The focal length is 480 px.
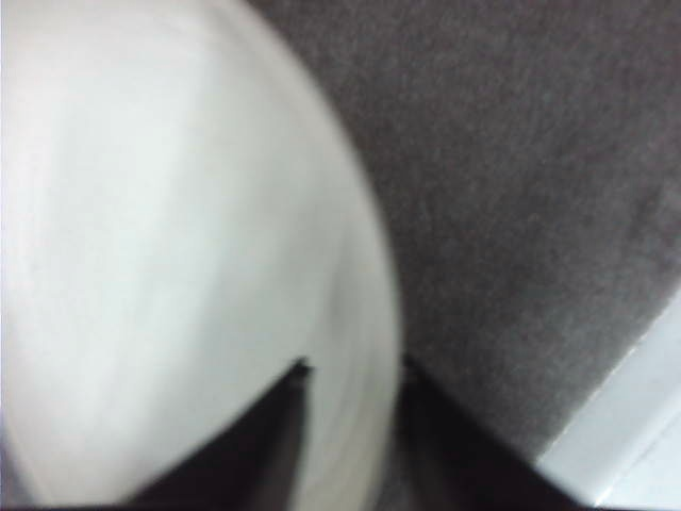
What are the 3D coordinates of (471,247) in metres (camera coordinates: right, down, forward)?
(0.034, -0.002, 0.139)

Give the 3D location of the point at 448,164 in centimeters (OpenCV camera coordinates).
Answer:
(2.7, -2.6, 13.7)

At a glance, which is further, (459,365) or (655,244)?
(459,365)

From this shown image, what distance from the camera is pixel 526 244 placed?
133 millimetres

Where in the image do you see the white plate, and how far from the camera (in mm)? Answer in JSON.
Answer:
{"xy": [161, 234], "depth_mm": 155}

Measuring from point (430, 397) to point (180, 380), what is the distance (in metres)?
0.097

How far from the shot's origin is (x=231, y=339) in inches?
5.93

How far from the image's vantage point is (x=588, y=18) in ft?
0.395

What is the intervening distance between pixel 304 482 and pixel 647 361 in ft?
0.341

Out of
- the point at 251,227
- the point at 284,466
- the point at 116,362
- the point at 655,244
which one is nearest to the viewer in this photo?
the point at 284,466

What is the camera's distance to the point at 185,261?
6.03 inches

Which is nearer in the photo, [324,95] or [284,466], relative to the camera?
[284,466]

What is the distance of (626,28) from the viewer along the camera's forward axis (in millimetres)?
117

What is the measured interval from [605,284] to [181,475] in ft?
0.361

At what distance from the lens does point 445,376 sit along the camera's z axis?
148 mm

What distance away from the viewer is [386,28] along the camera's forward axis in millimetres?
138

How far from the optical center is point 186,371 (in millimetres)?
160

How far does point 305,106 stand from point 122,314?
95 mm
